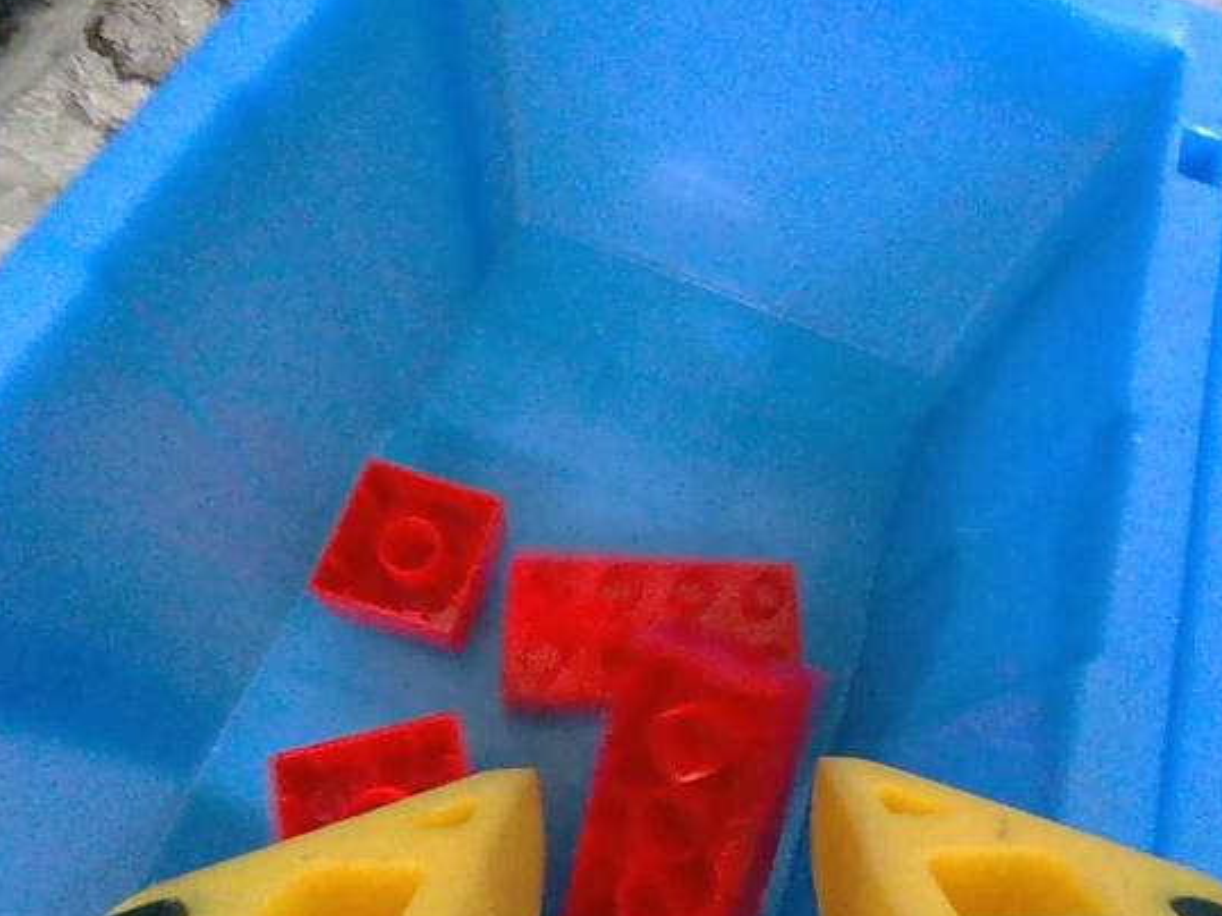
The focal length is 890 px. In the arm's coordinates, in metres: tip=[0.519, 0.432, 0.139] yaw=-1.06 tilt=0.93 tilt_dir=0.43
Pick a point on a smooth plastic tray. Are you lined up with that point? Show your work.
Smooth plastic tray: at (794, 246)
Spot straight below the gripper: (644, 848)
Offset right in the picture ~ 0.036 m
Offset up in the picture ~ 0.129 m
Picture right, in the arm's axes = (cos(yaw), sin(yaw)) = (cos(-1.06), sin(-1.06)) = (0.489, -0.872)
Picture up, in the arm's axes = (-sin(yaw), cos(yaw)) = (0.872, 0.489)
Move = offset right * picture right + offset up * picture up = 0.036 * (0.489, -0.872) + 0.129 * (0.872, 0.489) = (0.130, 0.032) m
Goal = tip + move = (0.519, 0.432) + (0.130, 0.032) = (0.649, 0.464) m
Length of the move = sqrt(0.130**2 + 0.032**2) = 0.134 m
Lined up (within 0.02 m)? 0.134 >= 0.02, so no
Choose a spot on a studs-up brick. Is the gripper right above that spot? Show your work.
Studs-up brick: at (418, 540)
Spot straight below the gripper: (644, 848)
Offset right in the picture ~ -0.046 m
Offset up in the picture ~ 0.063 m
Picture right, in the arm's axes = (cos(yaw), sin(yaw)) = (cos(-1.06), sin(-1.06)) = (0.489, -0.872)
Picture up, in the arm's axes = (-sin(yaw), cos(yaw)) = (0.872, 0.489)
Move = offset right * picture right + offset up * picture up = -0.046 * (0.489, -0.872) + 0.063 * (0.872, 0.489) = (0.032, 0.071) m
Goal = tip + move = (0.519, 0.432) + (0.032, 0.071) = (0.551, 0.503) m
Length of the move = sqrt(0.032**2 + 0.071**2) = 0.078 m
Lined up (within 0.02 m)? 0.078 >= 0.02, so no
